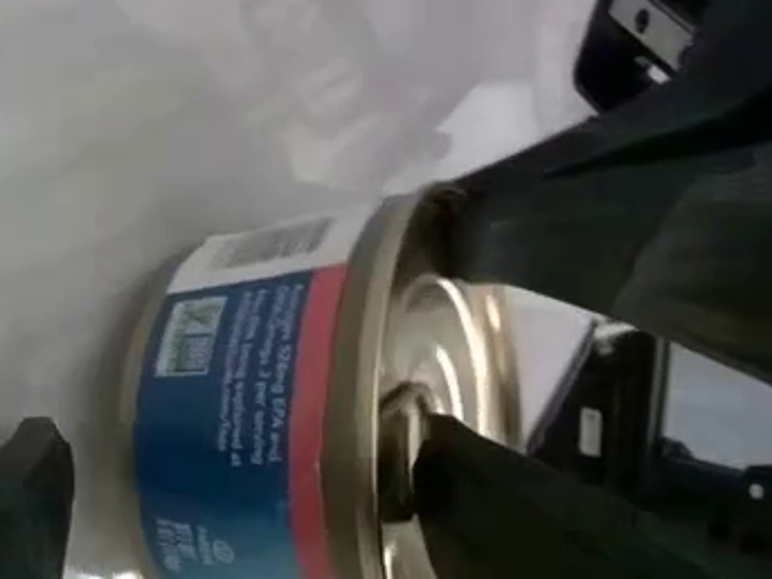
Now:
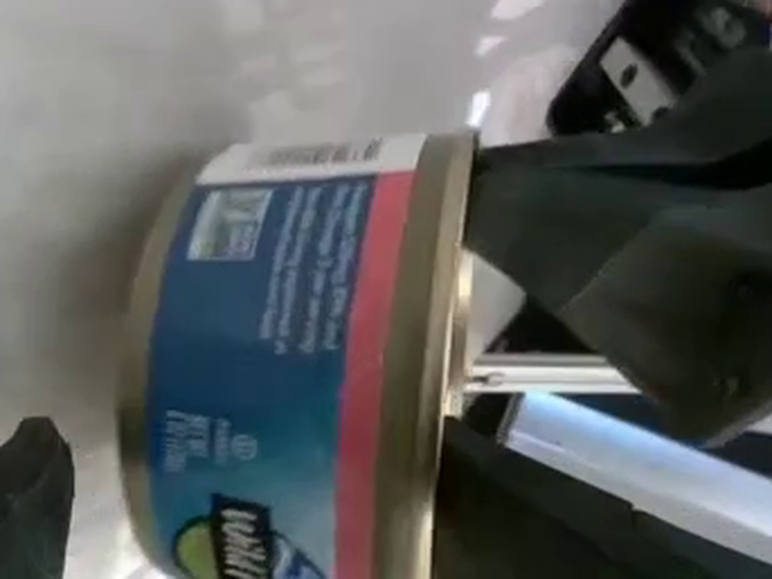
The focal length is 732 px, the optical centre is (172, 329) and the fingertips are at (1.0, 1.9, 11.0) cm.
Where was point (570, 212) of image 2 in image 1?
[578, 219]
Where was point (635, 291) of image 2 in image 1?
[689, 276]
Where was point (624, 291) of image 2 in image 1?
[675, 279]
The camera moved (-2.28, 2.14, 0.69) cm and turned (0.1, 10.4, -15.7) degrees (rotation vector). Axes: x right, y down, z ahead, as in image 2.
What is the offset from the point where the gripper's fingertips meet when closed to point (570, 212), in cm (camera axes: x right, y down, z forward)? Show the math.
In image 1: (578, 219)
Lens distortion: small
Without the rotation = (578, 219) rotated by (-0.1, -10.4, 15.7) degrees = (433, 317)
Parallax in x = 433 - 570 = -137 px
Pixels from centre = 433 - 172 = 261 px
Depth = (focal length · move right - pixels from centre · move ahead) / parallax = (732 · (-2.28) - 261 · 0.69) / (-137) = (-1668.96 - 180.09) / (-137) = -1849.05 / (-137) = 13.5 cm
Right of the camera = (x - centre x) · depth / focal length = (570 - 172) · 13.5 / 732 = 7.3 cm
Down from the camera = (y - centre y) · depth / focal length = (212 - 329) · 13.5 / 732 = -2.2 cm
Offset = (right, down, depth) - fingertips = (7.3, -2.2, 13.5) - (1.0, 1.9, 11.0) = (6.3, -4.1, 2.5) cm
Between the fingers? no
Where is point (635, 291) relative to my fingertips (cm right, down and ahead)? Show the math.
In image 1: (689, 276)
Lens distortion: small
Without the rotation = (689, 276) rotated by (-0.1, -10.4, 15.7) degrees = (508, 393)
Parallax in x = 508 - 635 = -127 px
Pixels from centre = 508 - 172 = 336 px
Depth = (focal length · move right - pixels from centre · move ahead) / parallax = (732 · (-2.28) - 336 · 0.69) / (-127) = (-1668.96 - 231.84) / (-127) = -1900.8 / (-127) = 15.0 cm
Right of the camera = (x - centre x) · depth / focal length = (635 - 172) · 15.0 / 732 = 9.5 cm
Down from the camera = (y - centre y) · depth / focal length = (291 - 329) · 15.0 / 732 = -0.8 cm
Offset = (right, down, depth) - fingertips = (9.5, -0.8, 15.0) - (1.0, 1.9, 11.0) = (8.5, -2.7, 4.0) cm
Between the fingers? no
